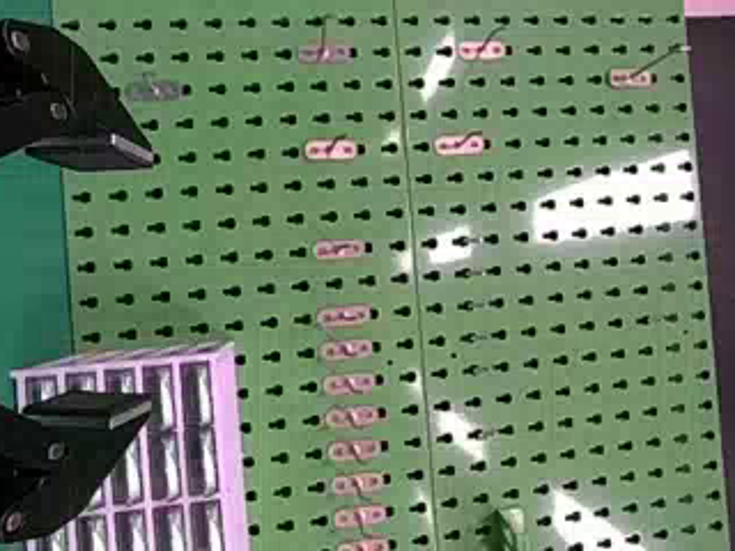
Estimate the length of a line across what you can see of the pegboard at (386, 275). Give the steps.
True size: about 98.8 cm
Opposite edges: (72, 275), (706, 275)
Apparent size = 706 - 72 = 634 px
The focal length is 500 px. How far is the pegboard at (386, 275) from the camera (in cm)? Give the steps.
Depth = focal length * true size / apparent size = 500 * 98.8 / 634 = 77.9 cm
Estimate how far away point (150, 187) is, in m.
0.71
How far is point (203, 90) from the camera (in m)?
0.72
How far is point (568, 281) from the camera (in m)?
0.79
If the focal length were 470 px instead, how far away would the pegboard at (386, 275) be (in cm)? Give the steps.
Depth = focal length * true size / apparent size = 470 * 98.8 / 634 = 73.2 cm
